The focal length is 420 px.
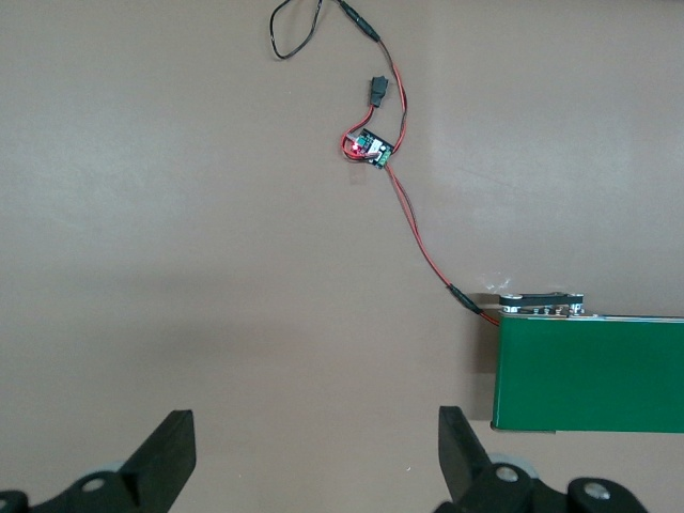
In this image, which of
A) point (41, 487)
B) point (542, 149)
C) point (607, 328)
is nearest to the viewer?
point (607, 328)

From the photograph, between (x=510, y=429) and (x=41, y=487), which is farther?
(x=41, y=487)

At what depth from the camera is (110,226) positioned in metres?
0.568

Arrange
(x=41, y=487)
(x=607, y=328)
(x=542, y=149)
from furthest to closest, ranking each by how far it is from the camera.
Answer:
(x=41, y=487), (x=542, y=149), (x=607, y=328)

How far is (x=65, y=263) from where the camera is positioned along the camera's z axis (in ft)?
1.877

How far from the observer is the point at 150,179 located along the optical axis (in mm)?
563

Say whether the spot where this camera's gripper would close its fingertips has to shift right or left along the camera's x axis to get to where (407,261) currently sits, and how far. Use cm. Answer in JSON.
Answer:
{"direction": "right", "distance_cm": 9.8}

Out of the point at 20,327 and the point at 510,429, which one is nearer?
the point at 510,429

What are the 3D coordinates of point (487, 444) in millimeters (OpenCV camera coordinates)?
(212, 272, 612)

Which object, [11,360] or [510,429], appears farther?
[11,360]

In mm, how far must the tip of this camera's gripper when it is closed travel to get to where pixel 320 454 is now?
499

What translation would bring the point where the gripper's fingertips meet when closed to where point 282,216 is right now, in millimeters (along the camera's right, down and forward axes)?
(-76, -124, 407)

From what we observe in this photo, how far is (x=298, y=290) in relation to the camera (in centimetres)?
58.3

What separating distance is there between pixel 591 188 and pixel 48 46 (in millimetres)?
757

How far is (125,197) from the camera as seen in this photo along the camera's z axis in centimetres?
56.5

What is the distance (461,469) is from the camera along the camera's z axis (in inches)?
4.80

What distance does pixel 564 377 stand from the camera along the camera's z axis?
52.9 cm

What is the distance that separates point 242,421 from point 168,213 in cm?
31.6

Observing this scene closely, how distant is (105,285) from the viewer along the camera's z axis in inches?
22.72

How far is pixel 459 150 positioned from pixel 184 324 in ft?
1.489

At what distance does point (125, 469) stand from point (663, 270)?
702 mm

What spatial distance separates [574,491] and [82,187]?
64.1 centimetres

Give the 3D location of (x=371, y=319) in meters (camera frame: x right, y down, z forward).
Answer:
(0.037, 0.082, 0.589)

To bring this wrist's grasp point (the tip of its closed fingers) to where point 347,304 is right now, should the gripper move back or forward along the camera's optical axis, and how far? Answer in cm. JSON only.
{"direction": "forward", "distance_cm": 42.2}

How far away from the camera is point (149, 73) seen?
21.56 inches

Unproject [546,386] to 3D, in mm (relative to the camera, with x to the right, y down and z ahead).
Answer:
(259, 161, 530)

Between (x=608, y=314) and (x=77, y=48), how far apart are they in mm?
819
